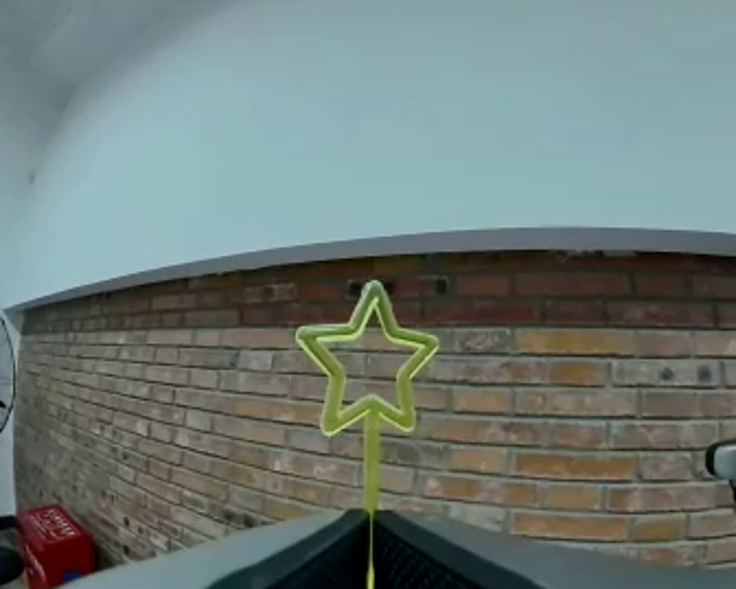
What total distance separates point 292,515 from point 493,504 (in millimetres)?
446

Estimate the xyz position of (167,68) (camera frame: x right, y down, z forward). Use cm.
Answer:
(-84.4, -101.4, 120.5)

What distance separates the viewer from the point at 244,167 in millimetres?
791

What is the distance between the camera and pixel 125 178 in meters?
1.041

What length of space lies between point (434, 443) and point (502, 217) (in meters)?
0.432

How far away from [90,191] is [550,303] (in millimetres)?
1678

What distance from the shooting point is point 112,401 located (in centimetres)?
96.2

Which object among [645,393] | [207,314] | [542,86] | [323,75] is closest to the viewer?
[645,393]

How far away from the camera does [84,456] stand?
3.178 ft

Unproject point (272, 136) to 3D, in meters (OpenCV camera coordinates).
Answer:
(-0.231, -0.397, 0.787)

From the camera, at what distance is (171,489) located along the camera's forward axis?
2.521ft

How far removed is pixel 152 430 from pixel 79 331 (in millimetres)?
718

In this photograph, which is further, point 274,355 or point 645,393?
point 274,355

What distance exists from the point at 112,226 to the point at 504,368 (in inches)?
49.77

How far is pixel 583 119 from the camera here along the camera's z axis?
536 millimetres

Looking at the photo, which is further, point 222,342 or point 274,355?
point 222,342

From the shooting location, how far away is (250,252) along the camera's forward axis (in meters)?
0.702

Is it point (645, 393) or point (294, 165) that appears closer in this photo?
point (645, 393)

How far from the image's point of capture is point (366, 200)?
0.633 m

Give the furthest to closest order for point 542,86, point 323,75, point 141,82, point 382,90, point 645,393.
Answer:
point 141,82 → point 323,75 → point 382,90 → point 542,86 → point 645,393

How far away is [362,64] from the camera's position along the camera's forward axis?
76.1cm

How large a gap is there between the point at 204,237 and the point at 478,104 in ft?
2.215

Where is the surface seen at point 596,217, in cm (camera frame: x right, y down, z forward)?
(36.9, -13.6, 48.3)
